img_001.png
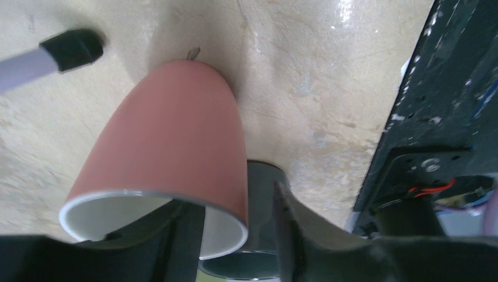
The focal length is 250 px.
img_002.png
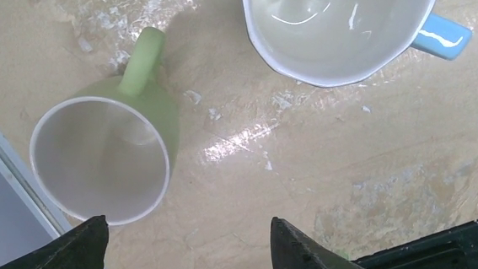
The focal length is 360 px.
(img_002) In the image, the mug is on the right.
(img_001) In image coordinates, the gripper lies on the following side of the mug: right.
